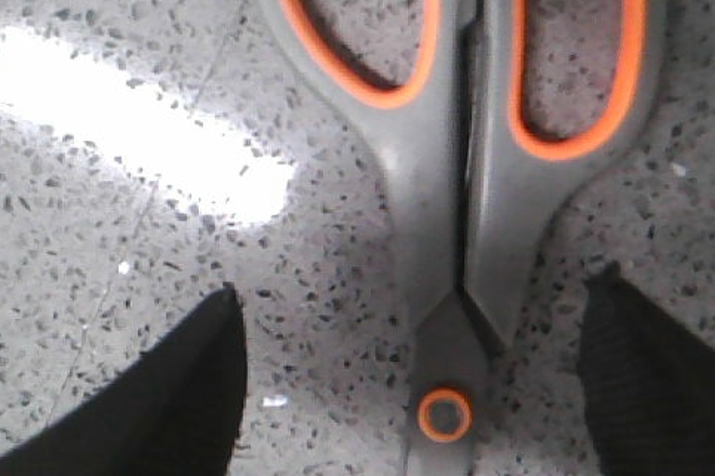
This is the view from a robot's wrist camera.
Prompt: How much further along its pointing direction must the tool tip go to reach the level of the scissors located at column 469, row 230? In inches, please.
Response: approx. 1.0 inches

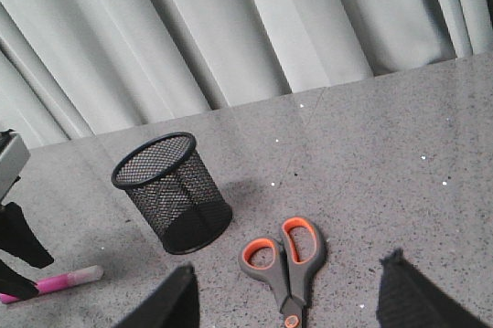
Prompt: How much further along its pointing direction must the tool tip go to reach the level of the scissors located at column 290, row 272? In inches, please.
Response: approx. 8.5 inches

